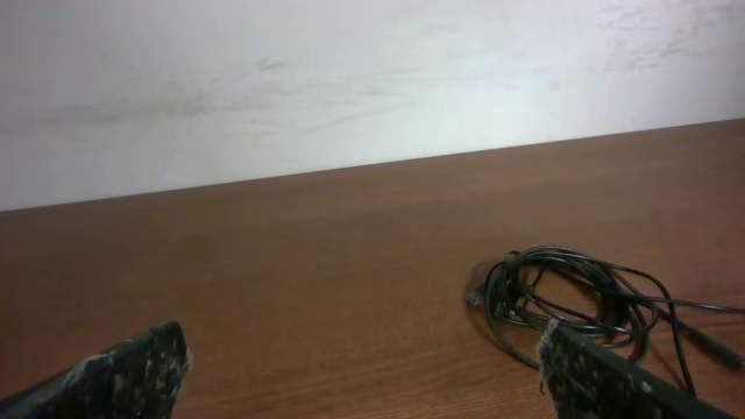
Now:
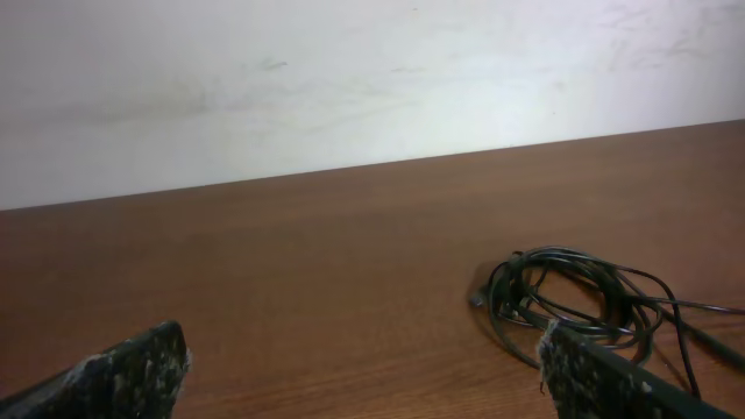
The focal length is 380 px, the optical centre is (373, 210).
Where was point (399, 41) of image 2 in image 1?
[396, 41]
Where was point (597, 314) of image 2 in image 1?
[594, 313]
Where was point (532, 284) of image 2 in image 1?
[529, 284]
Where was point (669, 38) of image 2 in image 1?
[666, 38]
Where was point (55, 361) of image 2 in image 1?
[52, 362]
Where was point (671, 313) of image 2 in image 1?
[666, 312]
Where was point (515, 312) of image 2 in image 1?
[511, 312]
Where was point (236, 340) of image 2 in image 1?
[234, 341]
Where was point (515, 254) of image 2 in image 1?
[511, 254]
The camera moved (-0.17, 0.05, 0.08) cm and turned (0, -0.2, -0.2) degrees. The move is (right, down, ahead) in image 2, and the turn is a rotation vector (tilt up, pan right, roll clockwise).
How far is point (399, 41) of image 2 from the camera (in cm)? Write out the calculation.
In image 1: (396, 41)
Lens distortion: small
Corrected for the turn = (396, 41) rotated by (0, 0.2, 0.2) degrees = (398, 41)
Shift in x = 398 - 399 = -1 px, too small to triangulate
Estimated depth ~ 55.6 cm
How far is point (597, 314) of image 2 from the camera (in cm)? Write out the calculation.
In image 1: (594, 313)
Lens distortion: small
Corrected for the turn = (594, 313) rotated by (0, 0.2, 0.2) degrees = (595, 314)
Shift in x = 595 - 597 = -2 px, too small to triangulate
Estimated depth ~ 31.9 cm
